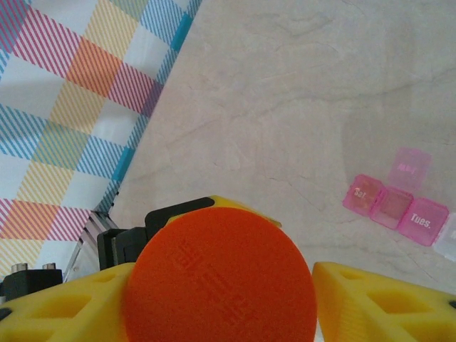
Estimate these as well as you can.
1. How deep is the pink pill box @ 422,224 relative to the fingertips, in the gripper's pointing direction? No need to be exact.
14 centimeters
2. Tell me the sideways offset of the pink pill box @ 422,224 relative to the end effector. No need to be exact.
Right: 18 centimeters
3. Which vertical way does the arm shift, in its camera's picture, to aim straight at the orange cap @ 221,276?
Up
